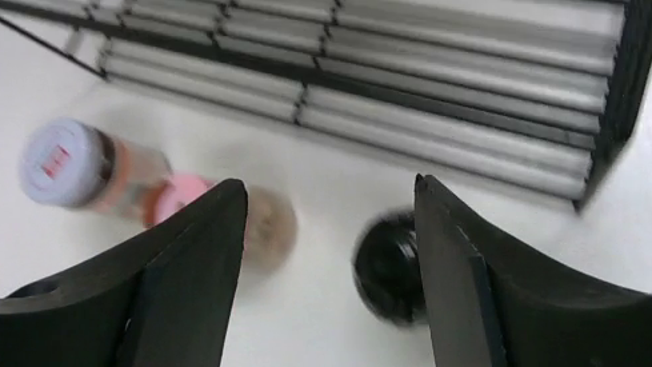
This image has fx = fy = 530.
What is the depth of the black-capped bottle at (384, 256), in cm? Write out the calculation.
Actual size ≈ 5.2 cm
Edge pixels: (380, 216), (393, 324)
Size in the image = √((393 − 380)² + (324 − 216)²) = 109 px
Depth = focal length × actual size / size in the image = 530 × 5.2 / 109 = 25.3 cm
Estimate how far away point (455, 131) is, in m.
0.37
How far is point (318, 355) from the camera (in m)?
0.35
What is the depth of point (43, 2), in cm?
52.9
